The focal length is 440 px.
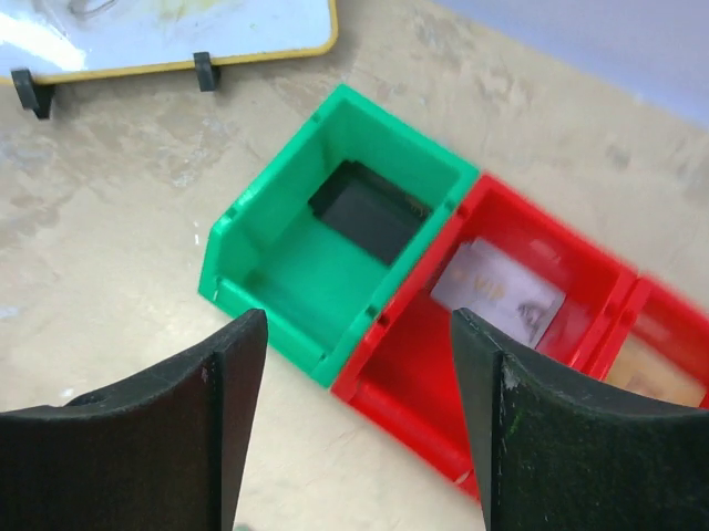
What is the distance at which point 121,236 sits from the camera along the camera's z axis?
14.23 inches

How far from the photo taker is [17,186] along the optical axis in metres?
0.372

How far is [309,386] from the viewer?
0.332 meters

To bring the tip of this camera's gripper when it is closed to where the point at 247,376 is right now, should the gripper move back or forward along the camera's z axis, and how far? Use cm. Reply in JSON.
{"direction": "back", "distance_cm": 2.6}

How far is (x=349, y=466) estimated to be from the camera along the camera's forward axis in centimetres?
31.7

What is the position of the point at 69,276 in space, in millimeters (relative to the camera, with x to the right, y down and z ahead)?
(-239, 4, 352)

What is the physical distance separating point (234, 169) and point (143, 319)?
145 millimetres

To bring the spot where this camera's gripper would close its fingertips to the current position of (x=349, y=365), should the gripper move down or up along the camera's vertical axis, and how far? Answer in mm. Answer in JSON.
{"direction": "down", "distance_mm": 44}

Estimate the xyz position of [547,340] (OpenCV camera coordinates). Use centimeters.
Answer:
(14.5, 5.4, 33.8)

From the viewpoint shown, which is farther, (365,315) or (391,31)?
(391,31)

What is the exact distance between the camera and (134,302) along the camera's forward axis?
0.347 meters

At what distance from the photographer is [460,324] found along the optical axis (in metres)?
0.138

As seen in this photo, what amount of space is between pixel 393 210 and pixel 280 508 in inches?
9.54

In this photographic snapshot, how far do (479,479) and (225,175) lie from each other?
331 mm

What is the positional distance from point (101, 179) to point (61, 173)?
0.121 ft

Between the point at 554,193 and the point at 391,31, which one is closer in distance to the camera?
the point at 554,193

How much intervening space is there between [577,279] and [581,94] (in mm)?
199

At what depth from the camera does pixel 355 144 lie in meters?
0.350

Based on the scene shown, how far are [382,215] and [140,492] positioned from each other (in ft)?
1.018

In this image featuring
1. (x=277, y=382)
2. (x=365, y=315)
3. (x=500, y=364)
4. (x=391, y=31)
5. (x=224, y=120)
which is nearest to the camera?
(x=500, y=364)

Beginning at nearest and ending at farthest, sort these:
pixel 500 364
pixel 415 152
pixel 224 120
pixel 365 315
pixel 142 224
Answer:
pixel 500 364 < pixel 365 315 < pixel 415 152 < pixel 142 224 < pixel 224 120

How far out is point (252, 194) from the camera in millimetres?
284

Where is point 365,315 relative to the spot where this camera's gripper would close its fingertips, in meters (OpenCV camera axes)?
(0.003, 0.011, 0.118)

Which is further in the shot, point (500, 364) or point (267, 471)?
point (267, 471)

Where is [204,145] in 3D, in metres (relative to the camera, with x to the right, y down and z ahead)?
(-0.140, -0.112, 0.384)

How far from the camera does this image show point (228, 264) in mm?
311

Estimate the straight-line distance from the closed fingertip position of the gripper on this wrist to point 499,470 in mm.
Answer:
67
